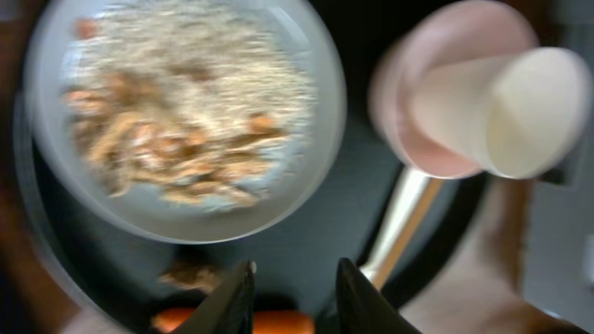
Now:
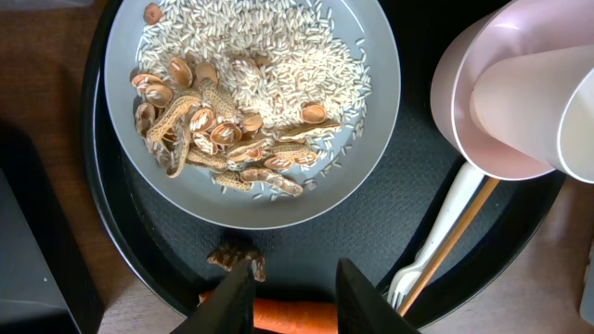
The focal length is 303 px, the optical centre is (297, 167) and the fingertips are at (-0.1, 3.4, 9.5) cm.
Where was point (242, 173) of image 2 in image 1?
[192, 187]
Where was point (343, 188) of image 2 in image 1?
[297, 195]
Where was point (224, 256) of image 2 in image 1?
[180, 272]
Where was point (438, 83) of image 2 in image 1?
[379, 90]
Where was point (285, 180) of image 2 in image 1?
[237, 191]
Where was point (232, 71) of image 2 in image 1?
[175, 86]
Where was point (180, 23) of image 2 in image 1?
[118, 38]
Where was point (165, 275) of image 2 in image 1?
[116, 298]
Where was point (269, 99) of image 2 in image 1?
[216, 112]
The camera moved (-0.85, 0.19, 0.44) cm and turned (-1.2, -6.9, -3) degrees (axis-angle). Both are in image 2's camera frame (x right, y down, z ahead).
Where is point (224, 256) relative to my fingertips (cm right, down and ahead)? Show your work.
In image 1: (180, 272)
Lens distortion: small
With the camera's turn undone = (180, 272) rotated by (1.2, 6.9, 3) degrees = (216, 256)
Parallax in x = 216 - 224 = -8 px, too small to triangulate
Depth ≈ 22.4 cm
Right of the camera = (x - centre x) × depth / focal length = (224 - 297) × 22.4 / 303 = -5.4 cm
Down from the camera = (y - centre y) × depth / focal length = (256 - 167) × 22.4 / 303 = 6.6 cm
From the fingertips = (right, down, depth) - fingertips = (-5.4, 6.6, 22.4) - (-0.1, 3.4, 9.5) = (-5.3, 3.2, 12.9) cm
Between the fingers? no
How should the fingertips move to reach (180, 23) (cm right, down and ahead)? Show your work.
In image 1: (118, 38)
Lens distortion: small
With the camera's turn undone = (118, 38) rotated by (1.2, 6.9, 3) degrees = (169, 30)
Parallax in x = 169 - 180 = -11 px
Pixels from centre = 169 - 297 = -128 px
Depth = (focal length × move right - pixels from centre × move ahead) / parallax = (303 × (-0.85) - (-128) × 0.44) / (-11) = (-257.55 - (-56.32)) / (-11) = -201.23 / (-11) = 18.3 cm
Right of the camera = (x - centre x) × depth / focal length = (180 - 297) × 18.3 / 303 = -7.1 cm
Down from the camera = (y - centre y) × depth / focal length = (23 - 167) × 18.3 / 303 = -8.7 cm
From the fingertips = (right, down, depth) - fingertips = (-7.1, -8.7, 18.3) - (-0.1, 3.4, 9.5) = (-7.0, -12.1, 8.8) cm
Between the fingers? no
